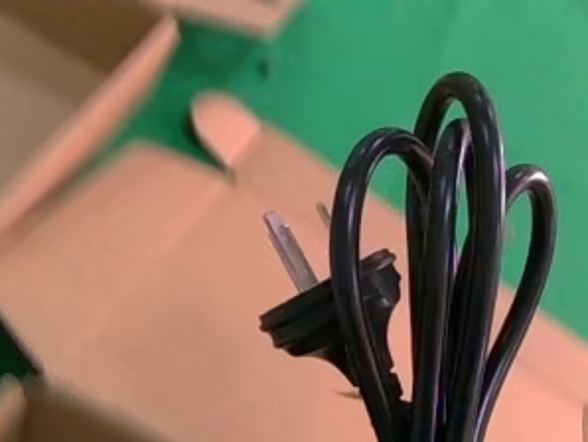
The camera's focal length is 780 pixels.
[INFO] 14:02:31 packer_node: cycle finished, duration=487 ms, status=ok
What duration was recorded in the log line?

487 ms

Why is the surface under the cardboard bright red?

The surface under the cardboard is green, not red.

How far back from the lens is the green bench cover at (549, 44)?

Its depth is about 24.5 inches.

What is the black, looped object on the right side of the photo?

A coiled power cord with a plug

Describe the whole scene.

A bundled black cable with a two-pronged plug is in the foreground on the right. Behind it, out of focus, are open brown cardboard pieces on a green surface.

